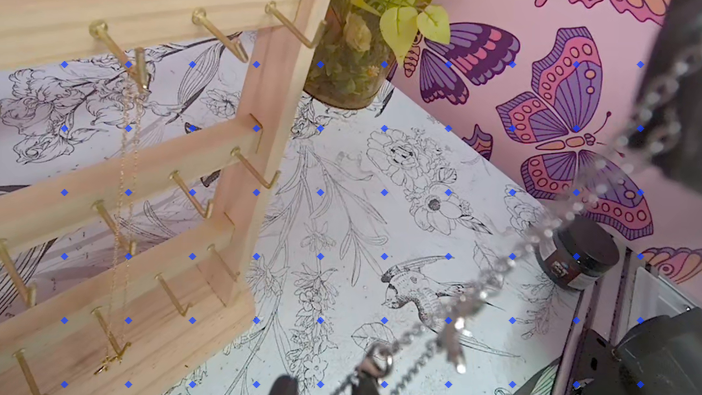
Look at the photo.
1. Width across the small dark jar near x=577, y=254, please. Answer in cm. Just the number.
9.1
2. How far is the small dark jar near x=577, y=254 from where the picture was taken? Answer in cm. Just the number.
50.5
